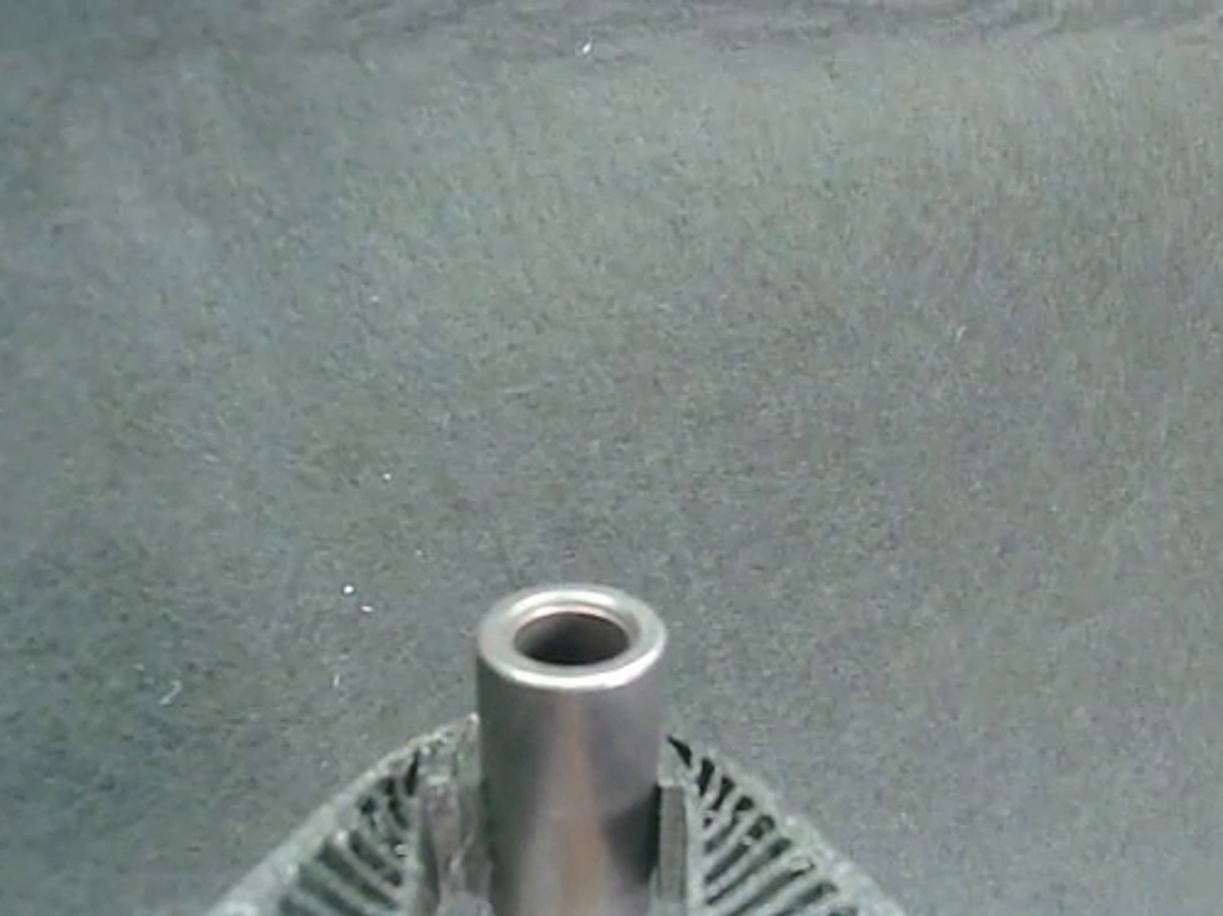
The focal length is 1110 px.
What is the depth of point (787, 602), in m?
0.20
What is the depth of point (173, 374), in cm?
16.8
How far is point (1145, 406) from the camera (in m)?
0.25
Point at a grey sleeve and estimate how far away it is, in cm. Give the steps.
Pixel: (568, 740)
Edges: (482, 769), (656, 769)
Size in the image = 656 - 482 = 174 px
True size ~ 1.8 cm
Depth = focal length * true size / size in the image = 1110 * 1.8 / 174 = 11.5 cm
